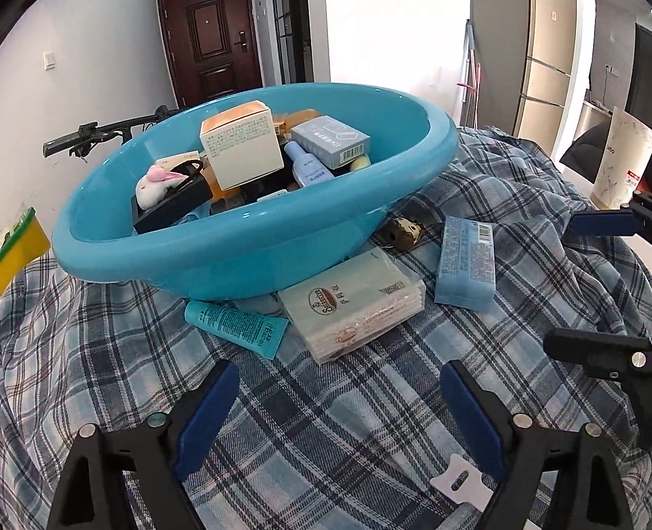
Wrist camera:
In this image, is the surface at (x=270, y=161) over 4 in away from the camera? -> yes
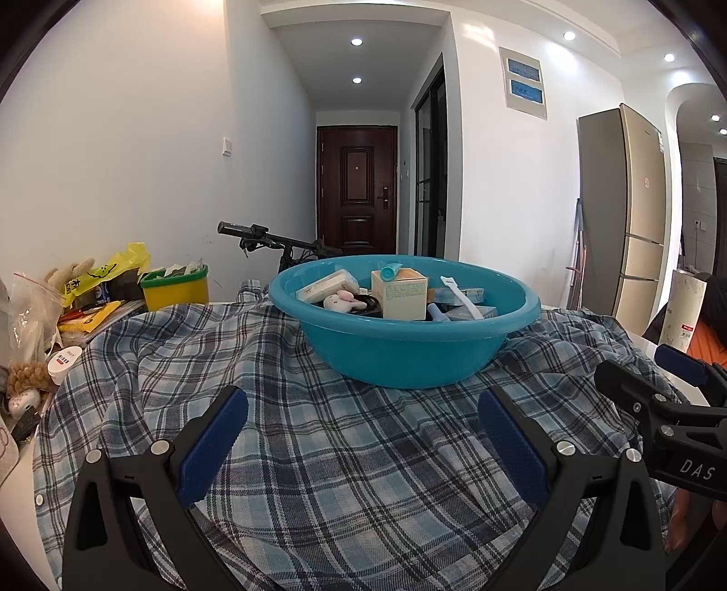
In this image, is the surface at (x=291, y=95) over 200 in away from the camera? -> no
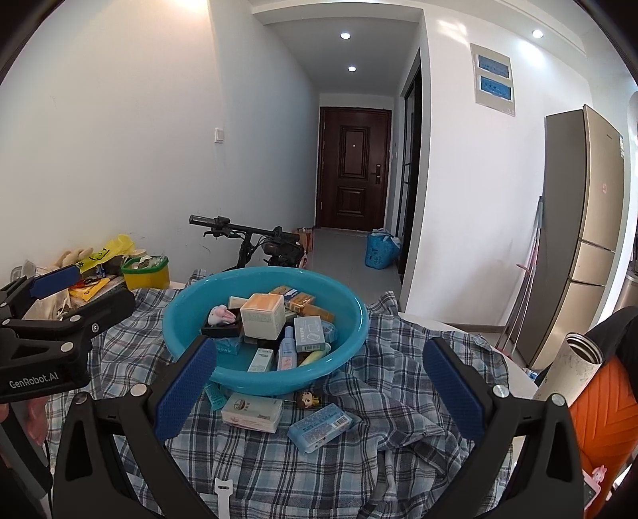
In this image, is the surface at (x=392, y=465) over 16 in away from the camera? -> no
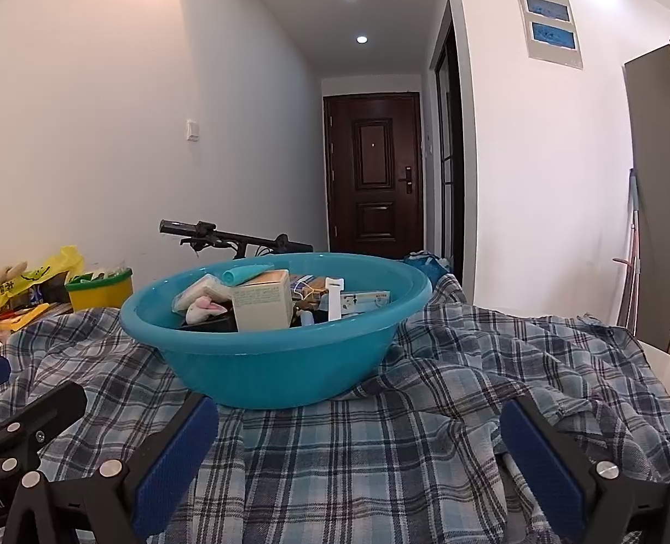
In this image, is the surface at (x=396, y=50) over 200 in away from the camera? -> no
